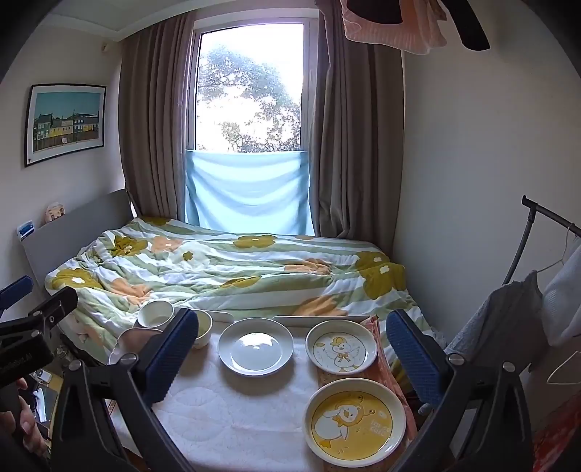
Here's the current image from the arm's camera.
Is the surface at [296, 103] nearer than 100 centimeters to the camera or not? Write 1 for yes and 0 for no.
0
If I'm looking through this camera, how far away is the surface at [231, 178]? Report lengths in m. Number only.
1.633
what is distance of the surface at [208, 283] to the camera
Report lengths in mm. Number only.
1036
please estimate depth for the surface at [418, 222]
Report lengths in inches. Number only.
44.9
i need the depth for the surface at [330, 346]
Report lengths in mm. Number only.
513
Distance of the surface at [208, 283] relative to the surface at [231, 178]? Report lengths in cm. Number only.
93.1
